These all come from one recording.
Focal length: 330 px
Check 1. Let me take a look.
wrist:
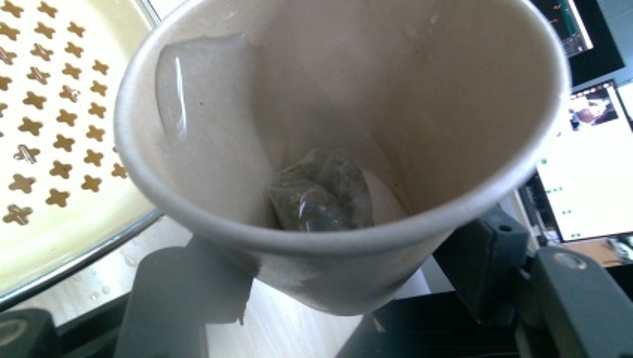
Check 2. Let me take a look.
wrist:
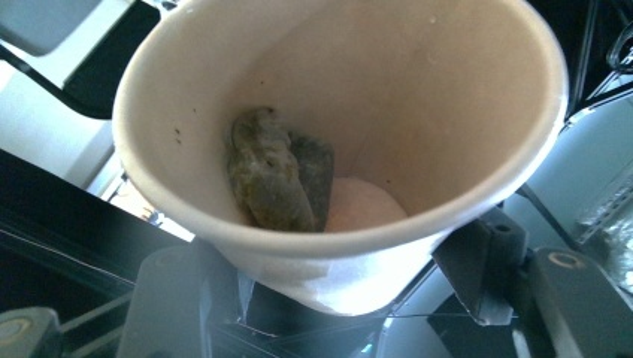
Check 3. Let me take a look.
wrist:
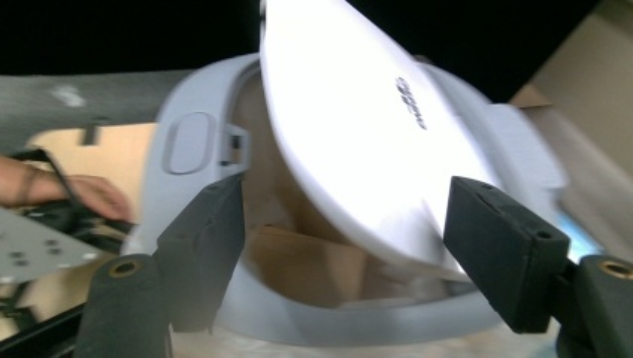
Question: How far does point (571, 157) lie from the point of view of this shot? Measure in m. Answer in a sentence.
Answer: From the lens, point (571, 157) is about 1.60 m away.

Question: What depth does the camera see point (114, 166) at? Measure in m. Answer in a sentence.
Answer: The camera is separated from point (114, 166) by 0.44 m.

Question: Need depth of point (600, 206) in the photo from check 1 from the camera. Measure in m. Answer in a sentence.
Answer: The depth of point (600, 206) in the photo from check 1 is 1.31 m.

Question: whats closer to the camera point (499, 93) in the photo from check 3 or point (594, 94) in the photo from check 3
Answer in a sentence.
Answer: Weighing point (499, 93) in the photo from check 3 against point (594, 94) in the photo from check 3 for camera distance, the nearer is point (499, 93) in the photo from check 3.

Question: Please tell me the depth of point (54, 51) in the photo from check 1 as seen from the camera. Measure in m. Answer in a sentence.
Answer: The camera is separated from point (54, 51) in the photo from check 1 by 0.13 m.

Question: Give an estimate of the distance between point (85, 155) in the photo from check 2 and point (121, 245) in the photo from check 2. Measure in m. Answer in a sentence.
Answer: distance from point (85, 155) in the photo from check 2 to point (121, 245) in the photo from check 2 is roughly 0.79 m

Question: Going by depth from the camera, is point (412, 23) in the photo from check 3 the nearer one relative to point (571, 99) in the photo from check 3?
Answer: Yes.

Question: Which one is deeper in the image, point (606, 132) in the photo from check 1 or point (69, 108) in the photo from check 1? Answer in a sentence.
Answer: Between point (69, 108) in the photo from check 1 and point (606, 132) in the photo from check 1, the greater distance from the camera belongs to point (606, 132) in the photo from check 1.

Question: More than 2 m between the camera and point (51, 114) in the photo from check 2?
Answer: No.

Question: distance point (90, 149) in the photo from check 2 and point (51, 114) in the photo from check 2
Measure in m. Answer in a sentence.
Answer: The distance of point (90, 149) in the photo from check 2 from point (51, 114) in the photo from check 2 is about 0.18 m.

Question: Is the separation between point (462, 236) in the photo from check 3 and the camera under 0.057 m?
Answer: No.

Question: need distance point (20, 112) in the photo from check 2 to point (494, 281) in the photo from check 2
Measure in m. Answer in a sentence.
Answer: distance from point (20, 112) in the photo from check 2 to point (494, 281) in the photo from check 2 is roughly 1.64 m

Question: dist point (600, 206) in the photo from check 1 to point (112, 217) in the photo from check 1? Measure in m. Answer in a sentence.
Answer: A string stretched from point (600, 206) in the photo from check 1 to point (112, 217) in the photo from check 1 would measure 1.72 m.

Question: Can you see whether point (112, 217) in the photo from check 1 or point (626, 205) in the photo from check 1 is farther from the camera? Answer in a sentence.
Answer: Checking point (112, 217) in the photo from check 1 against point (626, 205) in the photo from check 1, the farther from the camera turns out to be point (626, 205) in the photo from check 1.

